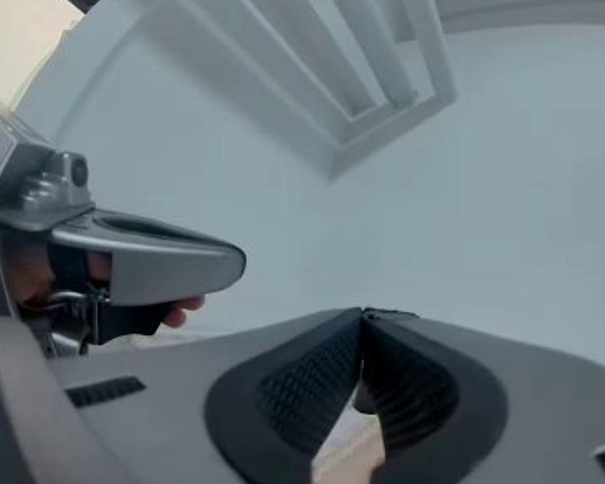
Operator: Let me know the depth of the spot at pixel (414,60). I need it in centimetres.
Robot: About 98.5 cm.
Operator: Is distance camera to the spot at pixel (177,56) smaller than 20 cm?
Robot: no
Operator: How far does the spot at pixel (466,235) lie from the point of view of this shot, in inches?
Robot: Close to 27.9 in.
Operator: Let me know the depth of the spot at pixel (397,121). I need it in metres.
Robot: Looks like 0.980 m.
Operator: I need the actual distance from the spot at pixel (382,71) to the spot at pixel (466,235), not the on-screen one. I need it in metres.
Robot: I'd say 0.733 m.
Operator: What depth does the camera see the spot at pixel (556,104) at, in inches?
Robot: The camera is 20.6 in from the spot at pixel (556,104).
